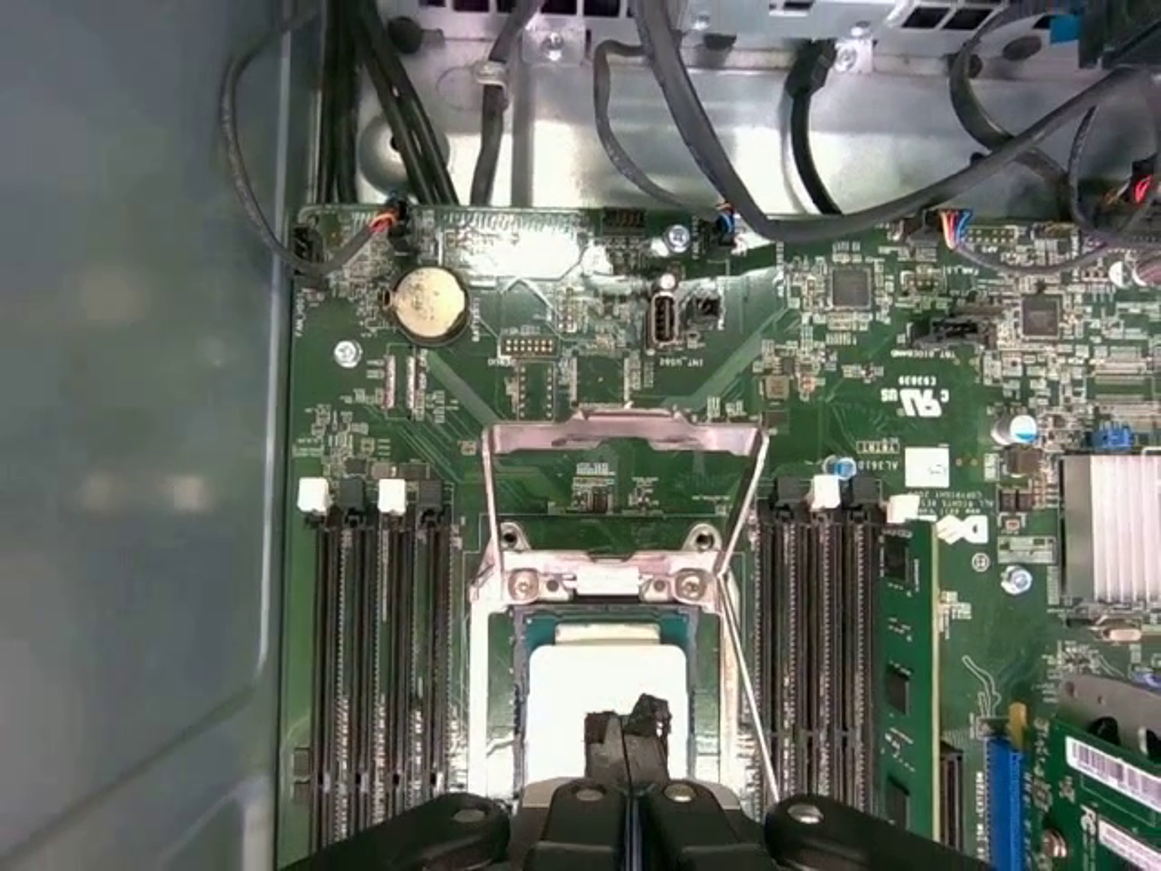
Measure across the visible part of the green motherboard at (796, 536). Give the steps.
Actual size: about 22.8 cm
Edges: (287, 534), (1078, 538)
Size in pixels = sqrt((1078 - 287)^2 + (538 - 534)^2) = 791 px
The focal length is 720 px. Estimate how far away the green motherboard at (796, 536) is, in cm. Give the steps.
Depth = focal length * actual size / size in pixels = 720 * 22.8 / 791 = 20.8 cm
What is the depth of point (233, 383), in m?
0.177
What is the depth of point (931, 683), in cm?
17.5
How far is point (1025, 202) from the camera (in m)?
0.229
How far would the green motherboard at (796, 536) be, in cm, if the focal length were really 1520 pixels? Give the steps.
Depth = focal length * actual size / size in pixels = 1520 * 22.8 / 791 = 43.8 cm
